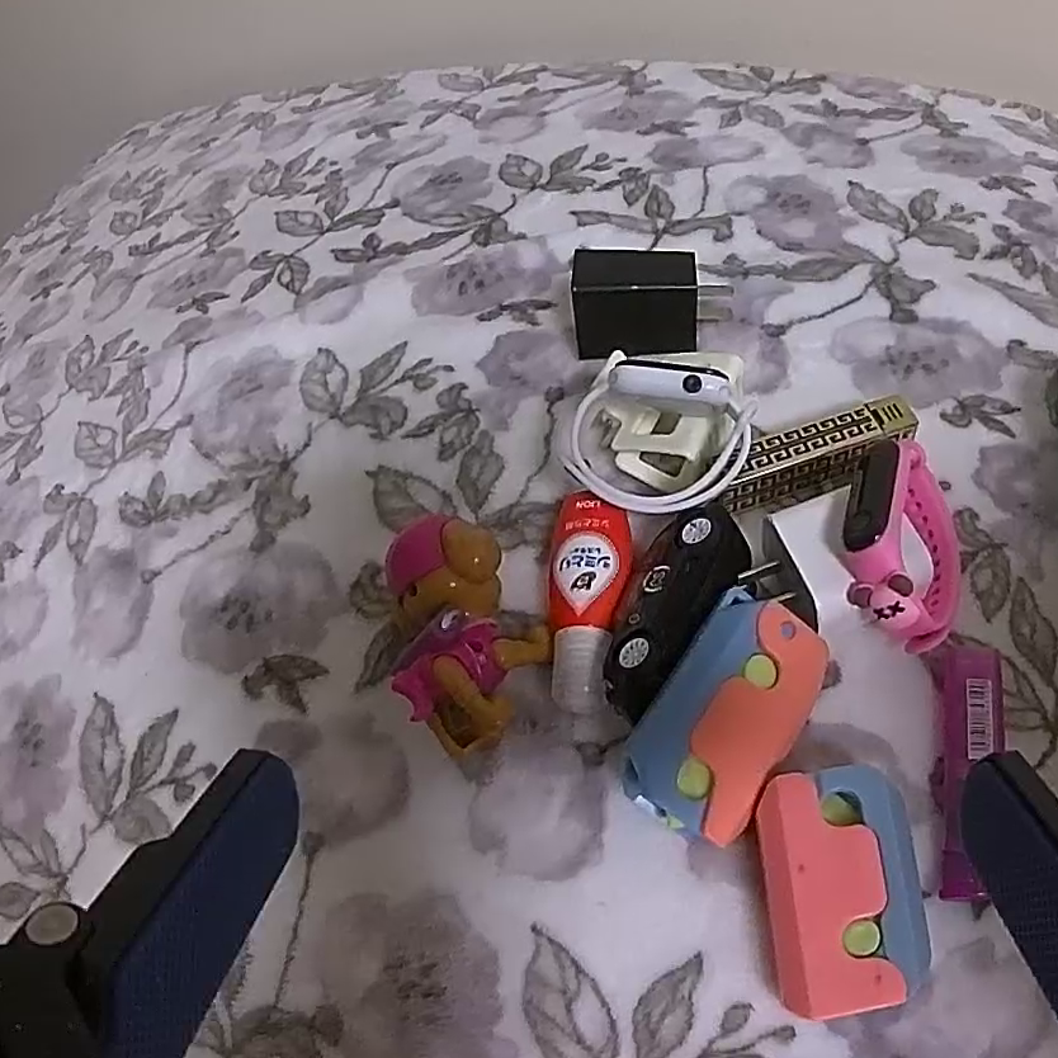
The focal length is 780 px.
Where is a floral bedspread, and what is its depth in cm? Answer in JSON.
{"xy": [499, 1057], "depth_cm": 18.2}
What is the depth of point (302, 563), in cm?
28.5
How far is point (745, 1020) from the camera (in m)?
0.184
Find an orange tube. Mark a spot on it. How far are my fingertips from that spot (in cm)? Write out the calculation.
Where the fingertips would meet: pixel (624, 738), depth ≈ 13.1 cm
Orange tube: pixel (590, 541), depth ≈ 25.6 cm
Forward = object depth - fingertip depth = 25.6 - 13.1 = 12.5 cm
Right of the fingertips ≈ -1.1 cm
Down from the fingertips ≈ -3.3 cm
Total distance = sqrt(forward^2 + right^2 + down^2) = sqrt(12.5^2 + (-1.1)^2 + (-3.3)^2) = 13.0 cm
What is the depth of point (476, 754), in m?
0.237
